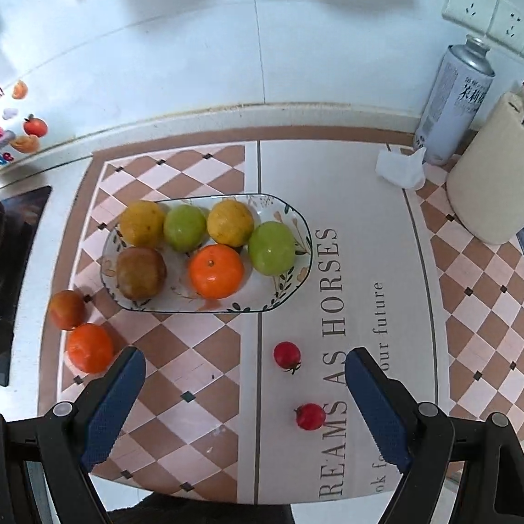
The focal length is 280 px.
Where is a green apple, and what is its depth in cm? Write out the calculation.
Position in the image: (272, 240)
Edges: (269, 221), (273, 275)
Size in the image = √((273 − 269)² + (275 − 221)²) = 54 px
Real size ≈ 6.1 cm
Depth = focal length × real size / size in the image = 280 × 6.1 / 54 = 31.6 cm
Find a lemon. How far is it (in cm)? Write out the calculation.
Position in the image: (229, 219)
Edges: (220, 243), (240, 203)
Size in the image = √((240 − 220)² + (243 − 203)²) = 45 px
Real size ≈ 5.4 cm
Depth = focal length × real size / size in the image = 280 × 5.4 / 45 = 33.6 cm
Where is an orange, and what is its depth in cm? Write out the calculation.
Position in the image: (216, 267)
Edges: (205, 247), (228, 296)
Size in the image = √((228 − 205)² + (296 − 247)²) = 54 px
Real size ≈ 6.0 cm
Depth = focal length × real size / size in the image = 280 × 6.0 / 54 = 31.1 cm
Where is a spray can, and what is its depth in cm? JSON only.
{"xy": [456, 114], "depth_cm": 27.9}
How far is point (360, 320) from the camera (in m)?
0.320
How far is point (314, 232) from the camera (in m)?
0.367
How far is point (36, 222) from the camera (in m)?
0.441
